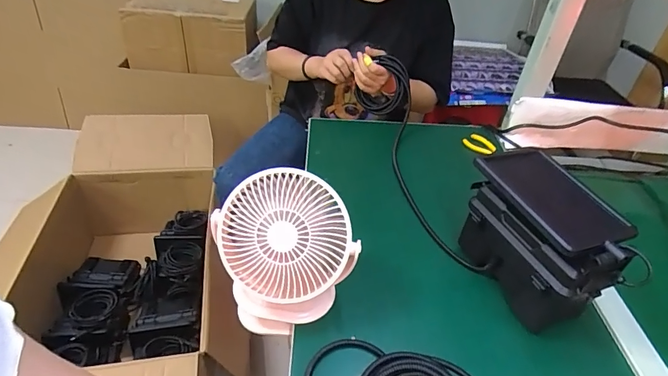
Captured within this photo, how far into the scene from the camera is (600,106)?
2.493ft

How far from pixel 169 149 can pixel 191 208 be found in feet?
0.744

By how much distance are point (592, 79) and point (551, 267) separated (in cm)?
191.7

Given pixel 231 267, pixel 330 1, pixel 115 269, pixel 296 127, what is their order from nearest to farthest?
pixel 231 267 < pixel 330 1 < pixel 296 127 < pixel 115 269

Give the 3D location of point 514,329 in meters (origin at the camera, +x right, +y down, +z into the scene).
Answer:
(0.224, 0.175, 0.508)

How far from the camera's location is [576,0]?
64.7cm

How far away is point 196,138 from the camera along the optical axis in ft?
4.684

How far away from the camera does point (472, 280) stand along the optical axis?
56.3 centimetres

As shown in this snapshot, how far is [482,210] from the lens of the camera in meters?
0.538

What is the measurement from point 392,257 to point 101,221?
4.065 ft

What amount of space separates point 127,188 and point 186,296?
0.476 metres

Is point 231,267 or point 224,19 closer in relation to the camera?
point 231,267

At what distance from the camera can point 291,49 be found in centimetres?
104.5

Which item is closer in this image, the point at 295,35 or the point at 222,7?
the point at 295,35

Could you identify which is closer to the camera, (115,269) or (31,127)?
(115,269)

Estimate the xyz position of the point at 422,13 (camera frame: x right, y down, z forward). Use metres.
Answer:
(0.208, -0.410, 0.941)

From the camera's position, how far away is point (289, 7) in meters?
1.010

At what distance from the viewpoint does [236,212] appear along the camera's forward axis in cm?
46.7

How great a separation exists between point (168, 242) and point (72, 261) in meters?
0.444

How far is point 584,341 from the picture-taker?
484mm

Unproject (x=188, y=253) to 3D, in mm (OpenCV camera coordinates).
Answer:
(-461, 206, 1295)

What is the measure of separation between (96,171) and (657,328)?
1.594 meters

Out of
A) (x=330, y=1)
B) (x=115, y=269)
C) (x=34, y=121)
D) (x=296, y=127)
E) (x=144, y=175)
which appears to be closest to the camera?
(x=330, y=1)
